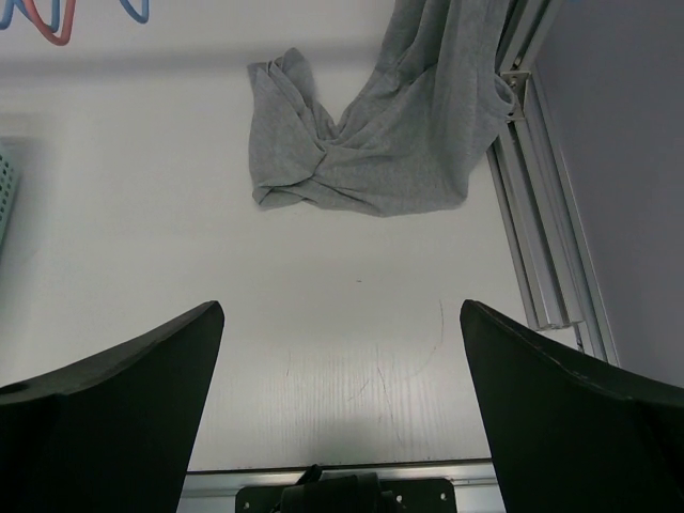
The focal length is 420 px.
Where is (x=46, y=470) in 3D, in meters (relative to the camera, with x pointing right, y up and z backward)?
(-0.046, -0.033, -0.064)

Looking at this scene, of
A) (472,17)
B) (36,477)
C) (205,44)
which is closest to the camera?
(36,477)

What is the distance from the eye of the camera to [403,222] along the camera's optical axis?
48.3cm

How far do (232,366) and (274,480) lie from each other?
0.383 ft

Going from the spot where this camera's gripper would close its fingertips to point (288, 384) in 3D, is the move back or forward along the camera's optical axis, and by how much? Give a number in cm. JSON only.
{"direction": "forward", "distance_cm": 27.3}

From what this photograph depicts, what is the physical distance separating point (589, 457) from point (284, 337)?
384mm

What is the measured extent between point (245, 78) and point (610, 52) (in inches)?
17.12

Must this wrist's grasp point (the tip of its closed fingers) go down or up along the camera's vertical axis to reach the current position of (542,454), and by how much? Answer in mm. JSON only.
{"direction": "down", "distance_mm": 25}

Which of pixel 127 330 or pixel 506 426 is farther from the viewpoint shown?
pixel 127 330

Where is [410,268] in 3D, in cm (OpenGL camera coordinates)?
(7.5, -0.8, -46.4)

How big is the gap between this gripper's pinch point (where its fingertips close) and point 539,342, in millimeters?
69

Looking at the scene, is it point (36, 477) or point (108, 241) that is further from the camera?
point (108, 241)

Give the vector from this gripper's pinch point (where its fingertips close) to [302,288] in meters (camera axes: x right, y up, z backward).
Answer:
(-0.043, -0.011, -0.308)

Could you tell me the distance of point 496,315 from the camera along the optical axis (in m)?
0.125

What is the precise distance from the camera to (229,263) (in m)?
0.470

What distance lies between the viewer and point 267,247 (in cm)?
47.6

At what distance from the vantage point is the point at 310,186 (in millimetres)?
487

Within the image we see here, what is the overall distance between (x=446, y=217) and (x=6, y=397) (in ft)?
1.504

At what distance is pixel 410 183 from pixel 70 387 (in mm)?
453

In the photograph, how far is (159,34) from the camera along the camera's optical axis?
59.9cm

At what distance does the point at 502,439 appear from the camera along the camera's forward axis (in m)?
0.113

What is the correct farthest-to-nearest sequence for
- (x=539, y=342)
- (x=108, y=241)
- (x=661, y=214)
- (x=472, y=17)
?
(x=108, y=241) > (x=661, y=214) > (x=472, y=17) > (x=539, y=342)

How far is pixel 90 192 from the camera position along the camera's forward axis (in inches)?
19.96

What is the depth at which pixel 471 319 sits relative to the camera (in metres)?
0.141

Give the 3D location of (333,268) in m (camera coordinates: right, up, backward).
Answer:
(-0.010, -0.008, -0.465)

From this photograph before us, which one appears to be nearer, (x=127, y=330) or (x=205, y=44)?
(x=127, y=330)

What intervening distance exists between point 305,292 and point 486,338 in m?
0.341
